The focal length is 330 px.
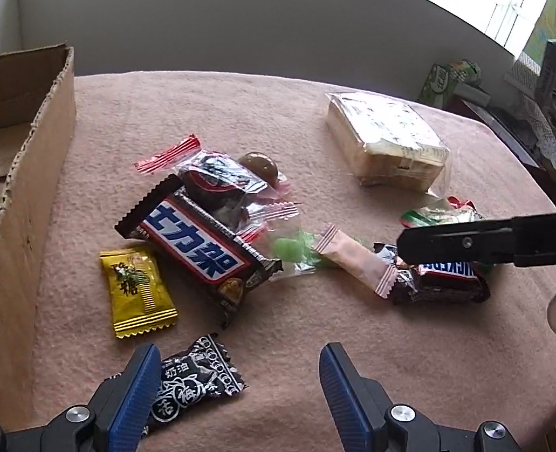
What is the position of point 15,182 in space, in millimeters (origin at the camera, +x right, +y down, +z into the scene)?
(-87, -18, 86)

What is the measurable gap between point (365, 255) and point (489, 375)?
0.11 metres

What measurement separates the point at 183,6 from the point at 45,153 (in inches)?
25.12

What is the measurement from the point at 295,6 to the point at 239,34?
0.15 metres

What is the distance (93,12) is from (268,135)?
59.2cm

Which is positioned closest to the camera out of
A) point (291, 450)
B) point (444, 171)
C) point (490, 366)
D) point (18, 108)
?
point (291, 450)

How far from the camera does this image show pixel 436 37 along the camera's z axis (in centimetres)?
79.6

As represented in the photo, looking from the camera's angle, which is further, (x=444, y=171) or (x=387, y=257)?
(x=444, y=171)

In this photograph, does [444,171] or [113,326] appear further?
[444,171]

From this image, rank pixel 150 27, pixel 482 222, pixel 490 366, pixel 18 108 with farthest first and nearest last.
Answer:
pixel 150 27 > pixel 18 108 > pixel 490 366 > pixel 482 222

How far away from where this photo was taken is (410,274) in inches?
6.69

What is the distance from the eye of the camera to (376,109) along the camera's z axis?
0.27m

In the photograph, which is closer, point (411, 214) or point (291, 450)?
point (291, 450)

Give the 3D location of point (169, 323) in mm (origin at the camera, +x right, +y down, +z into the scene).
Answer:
(-45, 41, 129)

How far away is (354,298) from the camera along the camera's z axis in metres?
0.17

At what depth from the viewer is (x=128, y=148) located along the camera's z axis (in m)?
0.21

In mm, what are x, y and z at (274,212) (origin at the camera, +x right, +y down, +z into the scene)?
(-2, -7, 163)

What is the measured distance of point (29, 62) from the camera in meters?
0.18

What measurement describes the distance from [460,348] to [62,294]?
21.0cm

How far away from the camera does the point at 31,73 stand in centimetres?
18.7

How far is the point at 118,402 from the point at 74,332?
0.199 feet

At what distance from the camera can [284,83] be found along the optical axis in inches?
13.65

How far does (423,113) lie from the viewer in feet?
1.37
